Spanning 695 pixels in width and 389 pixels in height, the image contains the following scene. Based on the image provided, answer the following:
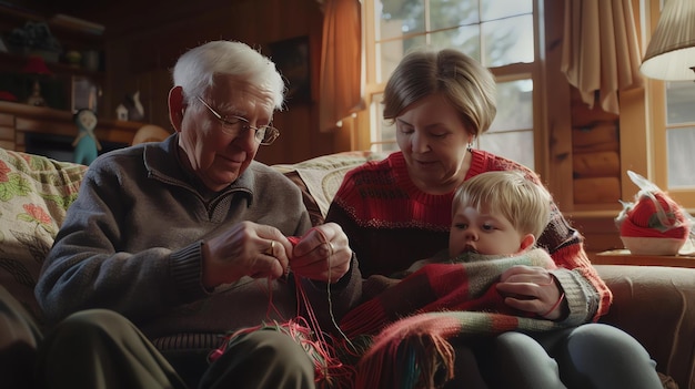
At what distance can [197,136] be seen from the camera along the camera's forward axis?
1.29m

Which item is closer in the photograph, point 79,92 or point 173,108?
point 173,108

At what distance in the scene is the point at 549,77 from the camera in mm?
2875

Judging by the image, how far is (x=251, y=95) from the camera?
4.24ft

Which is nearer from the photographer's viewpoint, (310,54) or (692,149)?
(692,149)

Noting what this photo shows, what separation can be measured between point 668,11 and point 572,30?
1.93 ft

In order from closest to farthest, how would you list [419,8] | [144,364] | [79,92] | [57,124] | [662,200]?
[144,364], [662,200], [419,8], [57,124], [79,92]

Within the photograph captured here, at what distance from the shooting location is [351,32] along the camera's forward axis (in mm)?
3342

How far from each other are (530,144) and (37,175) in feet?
7.58

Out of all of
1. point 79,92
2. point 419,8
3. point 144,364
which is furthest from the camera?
point 79,92

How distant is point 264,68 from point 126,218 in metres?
0.43

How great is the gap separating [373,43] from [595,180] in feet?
4.85

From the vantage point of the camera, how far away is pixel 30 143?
158 inches

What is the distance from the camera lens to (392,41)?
3.51 metres

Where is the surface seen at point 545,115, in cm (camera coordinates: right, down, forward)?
(94, -37, 289)

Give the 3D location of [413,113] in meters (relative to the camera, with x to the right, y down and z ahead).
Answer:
(0.16, -0.19, 1.46)

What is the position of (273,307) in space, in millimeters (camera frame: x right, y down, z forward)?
(-148, 227, 1220)

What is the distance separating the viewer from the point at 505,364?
44.0 inches

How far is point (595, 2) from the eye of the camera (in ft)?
8.59

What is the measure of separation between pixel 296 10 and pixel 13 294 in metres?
3.04

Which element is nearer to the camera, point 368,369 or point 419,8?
point 368,369

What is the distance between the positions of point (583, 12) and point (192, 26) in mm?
3194

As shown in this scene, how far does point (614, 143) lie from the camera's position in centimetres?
274
